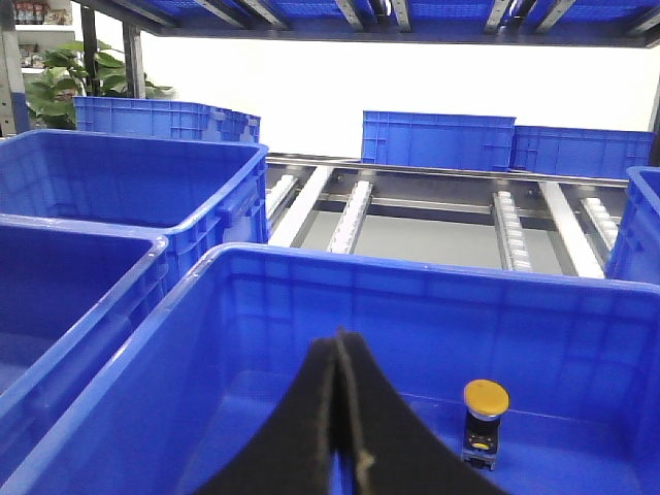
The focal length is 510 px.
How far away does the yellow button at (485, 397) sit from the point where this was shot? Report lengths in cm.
The yellow button at (485, 397) sits about 44.2 centimetres away.
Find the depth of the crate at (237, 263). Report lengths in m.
Its depth is about 0.513 metres.
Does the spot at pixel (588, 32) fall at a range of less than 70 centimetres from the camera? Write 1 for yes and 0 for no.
0
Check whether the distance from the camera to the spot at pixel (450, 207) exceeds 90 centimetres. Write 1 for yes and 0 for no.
1
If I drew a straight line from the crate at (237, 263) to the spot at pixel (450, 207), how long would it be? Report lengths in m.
Around 0.718 metres, point to point.
